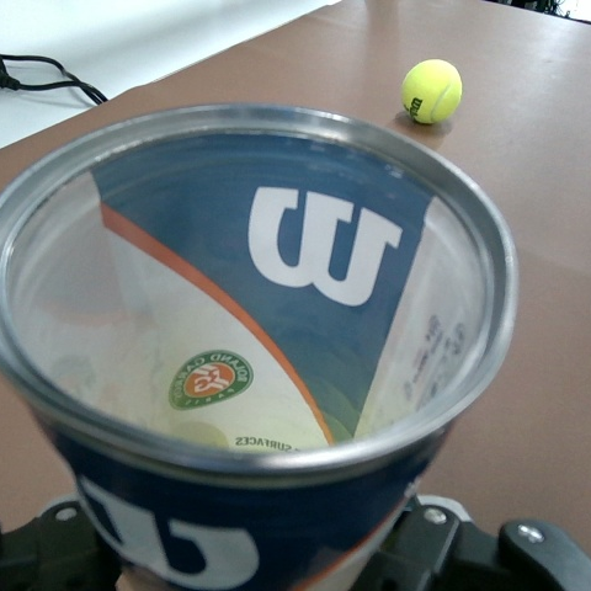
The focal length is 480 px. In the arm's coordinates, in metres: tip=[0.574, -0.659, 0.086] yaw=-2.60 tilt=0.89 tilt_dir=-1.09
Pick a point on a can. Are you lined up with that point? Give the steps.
Can: pixel (245, 307)
Where the gripper would land if lowered straight down: (258, 563)
Gap right in the image ≈ -0.007 m
Gap up in the image ≈ 0.025 m
Image right, in the arm's axes = (cos(yaw), sin(yaw)) = (cos(-2.60), sin(-2.60)) = (-0.857, -0.516)
Image up, in the arm's axes = (-sin(yaw), cos(yaw)) = (0.516, -0.857)
Move = gap right × image right + gap up × image up = -0.007 × (-0.857, -0.516) + 0.025 × (0.516, -0.857) = (0.019, -0.018) m
New position = tip + move = (0.574, -0.659) + (0.019, -0.018) = (0.593, -0.677) m
Length of the move = √(0.019² + (-0.018)²) = 0.026 m
Lined up (within 0.02 m)? 0.026 ≥ 0.02, so no
